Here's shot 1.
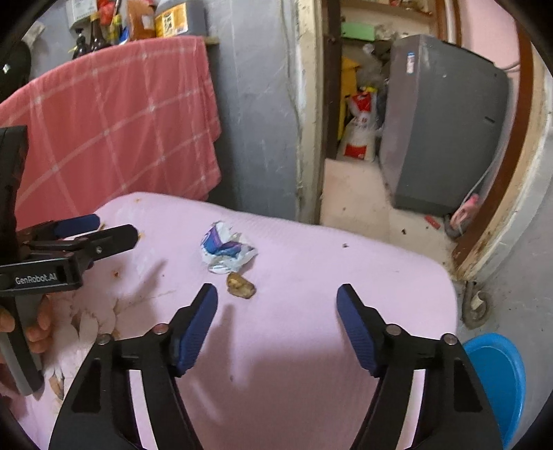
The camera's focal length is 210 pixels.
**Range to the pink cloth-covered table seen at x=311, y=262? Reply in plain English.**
Roughly 0.160 meters from the viewpoint.

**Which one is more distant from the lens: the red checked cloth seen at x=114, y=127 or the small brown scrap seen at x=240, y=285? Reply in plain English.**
The red checked cloth is the farther one.

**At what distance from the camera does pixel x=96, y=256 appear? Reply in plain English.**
0.100 meters.

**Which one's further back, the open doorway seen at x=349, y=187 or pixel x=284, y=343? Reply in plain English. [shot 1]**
The open doorway seen at x=349, y=187 is more distant.

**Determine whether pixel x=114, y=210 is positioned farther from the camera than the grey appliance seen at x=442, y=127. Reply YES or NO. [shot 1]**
NO

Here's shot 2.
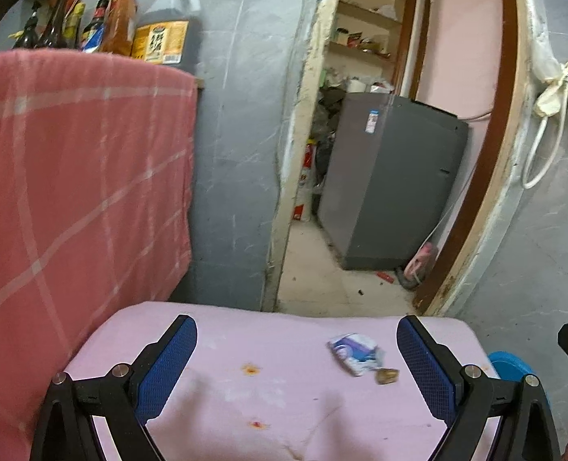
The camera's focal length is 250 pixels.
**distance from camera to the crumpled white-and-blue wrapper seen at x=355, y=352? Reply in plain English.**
The depth is 0.197 meters.

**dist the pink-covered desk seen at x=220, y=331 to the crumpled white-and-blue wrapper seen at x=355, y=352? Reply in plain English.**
I'd say 0.124 meters.

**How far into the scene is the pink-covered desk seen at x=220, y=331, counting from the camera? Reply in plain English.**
Close to 0.210 meters.

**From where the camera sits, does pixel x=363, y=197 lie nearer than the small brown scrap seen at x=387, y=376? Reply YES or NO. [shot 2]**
NO

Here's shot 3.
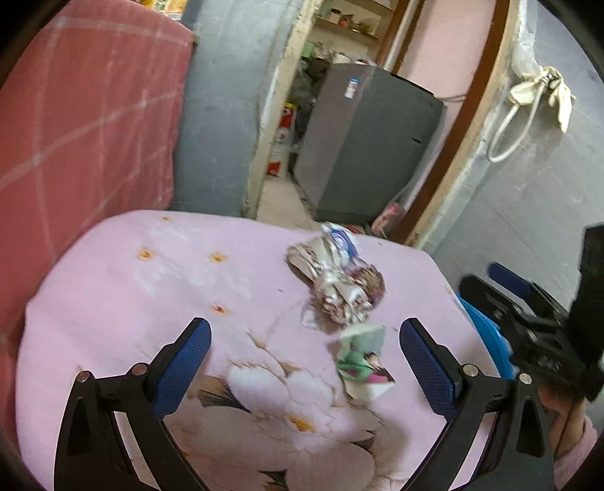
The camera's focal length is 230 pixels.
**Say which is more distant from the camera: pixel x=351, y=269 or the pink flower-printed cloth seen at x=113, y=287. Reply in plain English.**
I think pixel x=351, y=269.

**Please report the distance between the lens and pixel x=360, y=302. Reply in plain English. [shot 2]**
1.004 meters.

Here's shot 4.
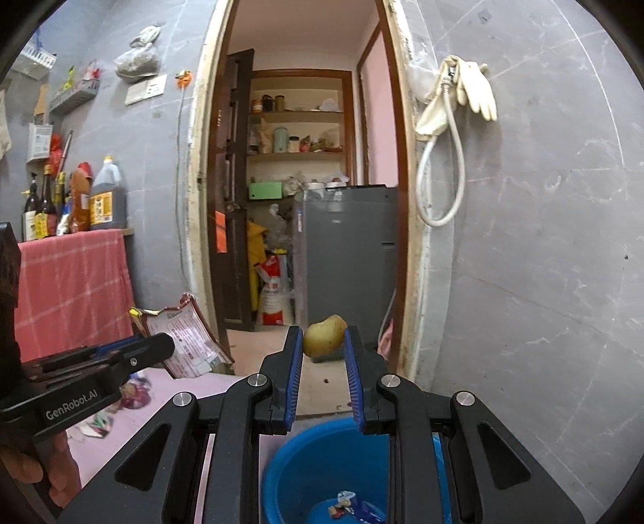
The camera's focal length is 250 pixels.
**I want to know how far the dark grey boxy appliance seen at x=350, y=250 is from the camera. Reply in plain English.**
Close to 1.117 meters.

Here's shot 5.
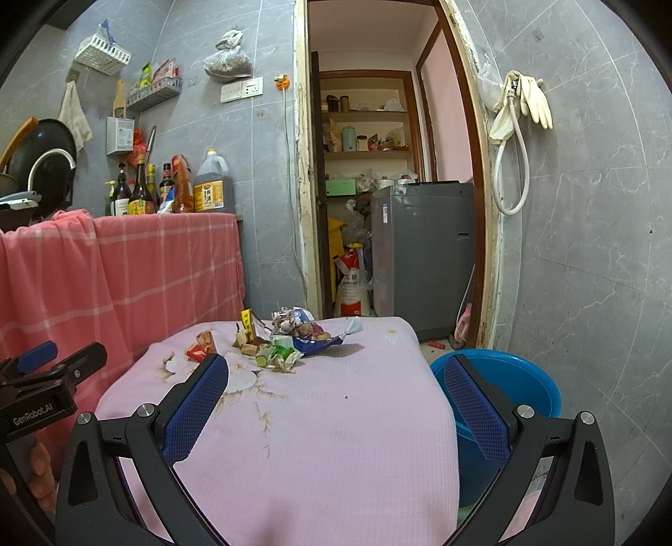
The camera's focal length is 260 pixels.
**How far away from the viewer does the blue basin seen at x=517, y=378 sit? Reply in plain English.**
It's roughly 0.408 meters from the lens.

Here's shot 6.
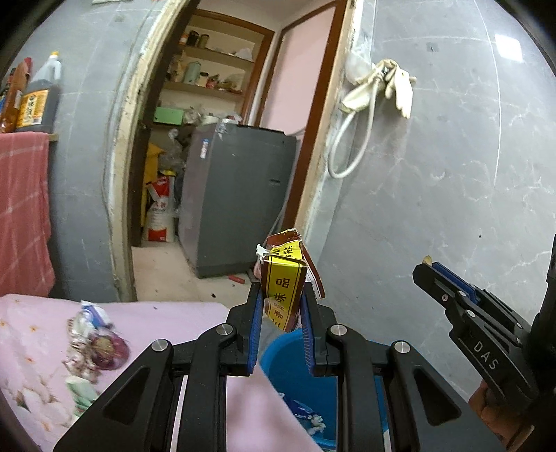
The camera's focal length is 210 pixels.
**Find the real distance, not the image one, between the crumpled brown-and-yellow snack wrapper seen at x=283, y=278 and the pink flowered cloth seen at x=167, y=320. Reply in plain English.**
My estimate is 0.217 meters.

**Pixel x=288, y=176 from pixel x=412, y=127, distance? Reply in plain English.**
It's about 0.757 meters.

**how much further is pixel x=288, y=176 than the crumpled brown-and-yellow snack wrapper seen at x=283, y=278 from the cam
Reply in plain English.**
1.102 meters more distance.

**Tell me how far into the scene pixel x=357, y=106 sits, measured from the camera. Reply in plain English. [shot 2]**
Approximately 1.055 meters.

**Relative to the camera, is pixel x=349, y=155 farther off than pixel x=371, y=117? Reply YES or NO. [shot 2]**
YES

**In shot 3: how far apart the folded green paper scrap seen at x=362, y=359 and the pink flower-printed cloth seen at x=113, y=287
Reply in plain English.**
Estimated: 0.189 meters.

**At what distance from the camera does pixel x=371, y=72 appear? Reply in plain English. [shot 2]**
1.539 meters, roughly.

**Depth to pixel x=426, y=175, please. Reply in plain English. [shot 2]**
Somewhere near 0.972 meters.

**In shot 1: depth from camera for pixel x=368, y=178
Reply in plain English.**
1.153 meters or so.

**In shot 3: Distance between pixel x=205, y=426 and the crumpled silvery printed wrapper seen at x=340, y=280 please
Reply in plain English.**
That's roughly 0.137 meters.

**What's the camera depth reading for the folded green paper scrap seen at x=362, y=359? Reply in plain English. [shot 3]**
0.152 meters.

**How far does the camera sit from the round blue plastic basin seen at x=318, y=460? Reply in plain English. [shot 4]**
0.312 meters or so.

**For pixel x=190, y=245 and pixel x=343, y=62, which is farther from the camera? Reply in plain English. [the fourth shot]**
Pixel x=343, y=62 is deeper.

